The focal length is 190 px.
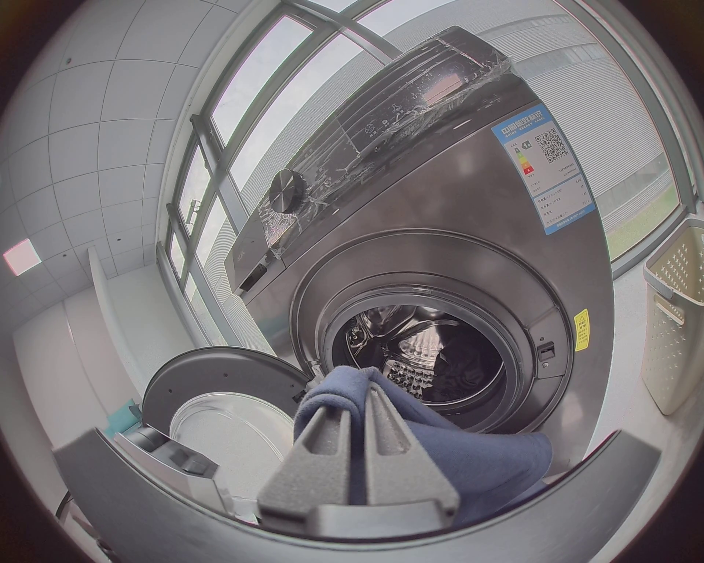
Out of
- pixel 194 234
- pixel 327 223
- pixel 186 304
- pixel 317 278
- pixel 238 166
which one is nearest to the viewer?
pixel 327 223

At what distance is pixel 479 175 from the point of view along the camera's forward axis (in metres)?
0.137

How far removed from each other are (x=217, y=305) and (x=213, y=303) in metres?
0.062

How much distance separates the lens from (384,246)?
8.25 inches

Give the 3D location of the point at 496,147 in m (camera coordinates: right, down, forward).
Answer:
(0.126, -0.117, 0.120)

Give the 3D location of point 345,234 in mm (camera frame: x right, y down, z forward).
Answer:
(-8, -54, 222)

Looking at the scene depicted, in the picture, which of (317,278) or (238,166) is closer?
(317,278)

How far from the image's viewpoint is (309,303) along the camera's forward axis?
30.3cm

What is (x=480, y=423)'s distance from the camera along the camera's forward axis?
0.742 feet

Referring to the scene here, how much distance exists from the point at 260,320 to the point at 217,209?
1.819m

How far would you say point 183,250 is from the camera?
2.250 m

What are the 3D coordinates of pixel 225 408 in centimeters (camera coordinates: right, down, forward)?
(-23.0, 23.3, 26.4)

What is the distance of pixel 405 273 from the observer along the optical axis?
0.707 ft

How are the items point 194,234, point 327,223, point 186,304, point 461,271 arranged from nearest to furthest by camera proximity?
1. point 461,271
2. point 327,223
3. point 194,234
4. point 186,304

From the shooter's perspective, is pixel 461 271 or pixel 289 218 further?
pixel 289 218

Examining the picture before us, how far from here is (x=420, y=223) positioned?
0.180 meters

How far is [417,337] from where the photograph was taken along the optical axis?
0.561 m

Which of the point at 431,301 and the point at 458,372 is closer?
the point at 431,301

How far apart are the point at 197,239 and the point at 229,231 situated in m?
0.886

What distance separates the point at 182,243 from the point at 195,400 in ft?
10.040

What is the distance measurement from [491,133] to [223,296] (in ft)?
8.863

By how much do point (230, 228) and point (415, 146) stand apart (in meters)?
1.873

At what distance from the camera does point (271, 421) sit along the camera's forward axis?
28.4 centimetres
